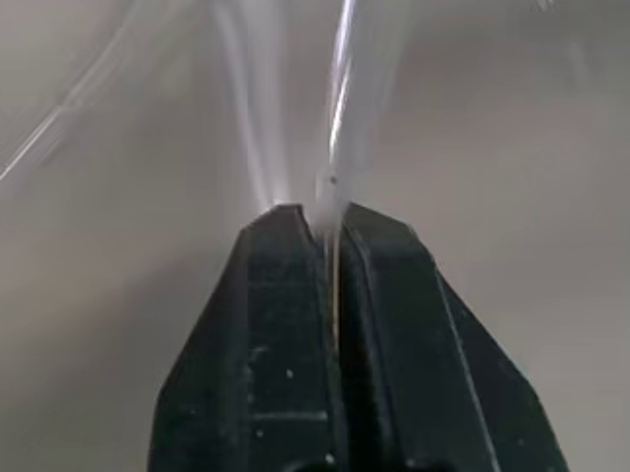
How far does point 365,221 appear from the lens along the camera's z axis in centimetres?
9.0

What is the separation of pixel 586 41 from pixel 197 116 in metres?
0.070

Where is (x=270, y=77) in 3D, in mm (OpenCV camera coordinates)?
(-7, -25, 119)

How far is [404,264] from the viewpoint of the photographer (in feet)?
0.252

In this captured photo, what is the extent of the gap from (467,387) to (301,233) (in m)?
0.027

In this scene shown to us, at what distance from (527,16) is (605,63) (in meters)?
0.016

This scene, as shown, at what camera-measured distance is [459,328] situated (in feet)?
0.232

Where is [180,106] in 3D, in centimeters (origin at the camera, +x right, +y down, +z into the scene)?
(-2.0, -2.0, 11.4)

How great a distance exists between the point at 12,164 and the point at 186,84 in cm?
2.8

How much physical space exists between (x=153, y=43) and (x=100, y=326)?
4.5 centimetres

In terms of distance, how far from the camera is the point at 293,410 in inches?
2.41

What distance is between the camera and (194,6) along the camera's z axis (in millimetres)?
120

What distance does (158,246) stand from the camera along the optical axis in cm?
10.6

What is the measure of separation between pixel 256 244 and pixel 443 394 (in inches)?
1.01

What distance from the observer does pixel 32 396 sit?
95 millimetres

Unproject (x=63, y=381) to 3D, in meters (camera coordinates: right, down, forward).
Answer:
(-0.032, 0.019, 0.096)

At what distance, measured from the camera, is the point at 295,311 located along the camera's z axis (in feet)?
0.229

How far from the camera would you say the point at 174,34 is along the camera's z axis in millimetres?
118
